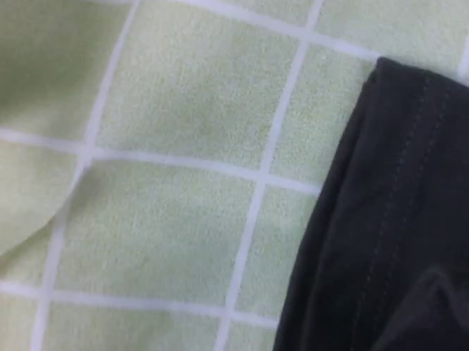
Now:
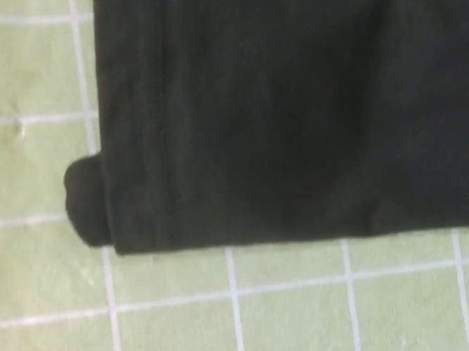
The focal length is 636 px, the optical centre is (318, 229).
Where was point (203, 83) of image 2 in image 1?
out of view
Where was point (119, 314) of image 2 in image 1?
out of view
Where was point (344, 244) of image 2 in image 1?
out of view
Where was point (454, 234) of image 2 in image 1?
out of view
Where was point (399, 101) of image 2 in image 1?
out of view
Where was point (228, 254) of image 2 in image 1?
out of view
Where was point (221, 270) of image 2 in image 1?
out of view
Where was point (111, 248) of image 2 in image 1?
out of view
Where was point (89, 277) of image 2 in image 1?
out of view
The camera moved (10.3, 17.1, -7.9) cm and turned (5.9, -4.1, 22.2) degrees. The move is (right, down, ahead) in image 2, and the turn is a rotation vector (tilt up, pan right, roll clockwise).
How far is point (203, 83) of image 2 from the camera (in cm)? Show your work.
Match in image 1: out of view, so can't triangulate
Depth ≈ 25.7 cm
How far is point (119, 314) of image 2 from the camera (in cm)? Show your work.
Match in image 1: out of view, so can't triangulate
Depth ≈ 25.2 cm
